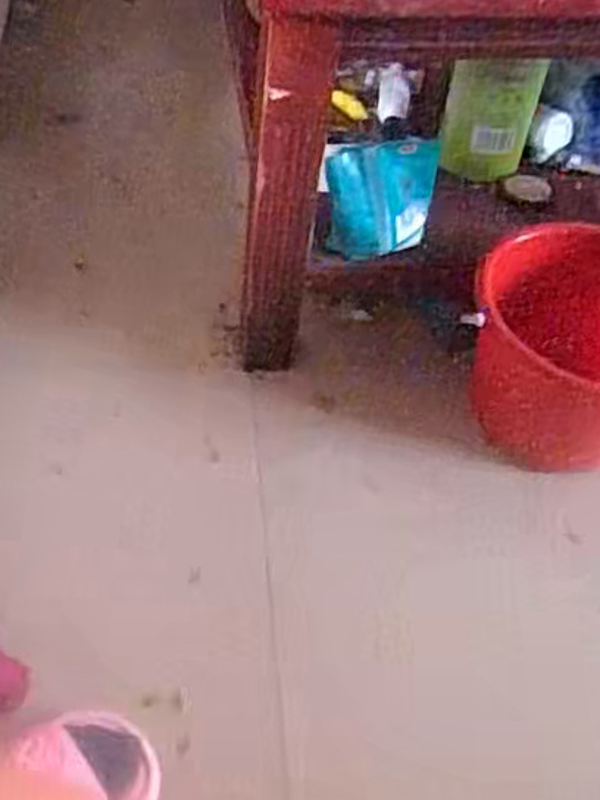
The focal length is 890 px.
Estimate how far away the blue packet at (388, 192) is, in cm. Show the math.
Edge pixels: (382, 140), (381, 257)
Real size ≈ 11.7 cm
Apparent size = √((382 - 381)² + (257 - 140)²) = 117 px
Distance = focal length × real size / apparent size = 890 × 11.7 / 117 = 89.0 cm
